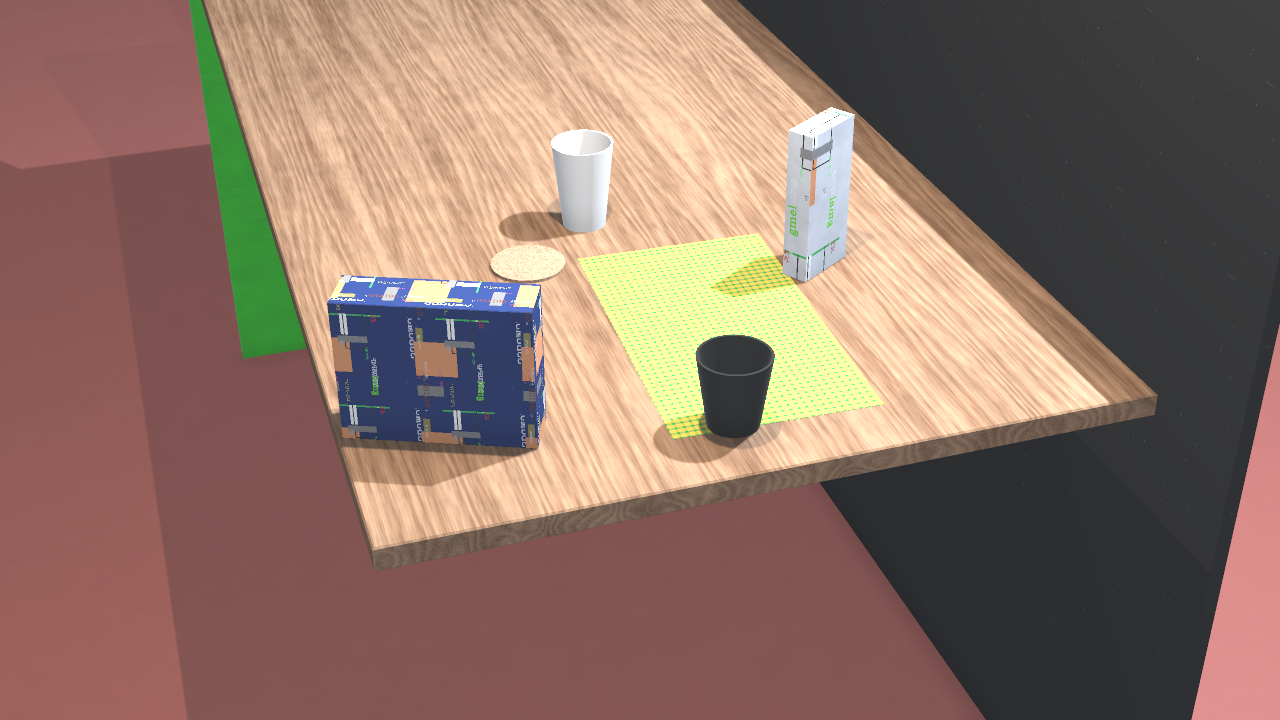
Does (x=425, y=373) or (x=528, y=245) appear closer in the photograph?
(x=425, y=373)

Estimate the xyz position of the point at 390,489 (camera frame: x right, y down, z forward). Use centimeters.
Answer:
(-25.3, 13.1, 174.1)

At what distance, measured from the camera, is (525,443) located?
1798mm

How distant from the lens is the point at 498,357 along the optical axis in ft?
5.725

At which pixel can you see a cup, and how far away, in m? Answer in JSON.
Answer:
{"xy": [583, 177], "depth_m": 2.163}

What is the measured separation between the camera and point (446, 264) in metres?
2.144

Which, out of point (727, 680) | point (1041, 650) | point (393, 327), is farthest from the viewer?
point (727, 680)

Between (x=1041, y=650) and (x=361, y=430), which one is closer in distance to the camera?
(x=361, y=430)

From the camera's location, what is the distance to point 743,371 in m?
1.841

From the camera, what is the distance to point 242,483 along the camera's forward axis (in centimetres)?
328.9

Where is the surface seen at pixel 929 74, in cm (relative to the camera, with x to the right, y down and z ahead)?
(42.9, -42.3, 254.1)

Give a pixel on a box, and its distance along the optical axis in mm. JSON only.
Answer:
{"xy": [439, 360], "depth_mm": 1755}

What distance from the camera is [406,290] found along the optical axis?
68.99 inches

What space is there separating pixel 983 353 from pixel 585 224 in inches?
21.68

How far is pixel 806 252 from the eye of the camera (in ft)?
6.813

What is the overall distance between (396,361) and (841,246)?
0.643 metres

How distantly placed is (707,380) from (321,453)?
1746 mm

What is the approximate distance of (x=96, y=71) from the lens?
5.039m

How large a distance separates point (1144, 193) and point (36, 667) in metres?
1.931
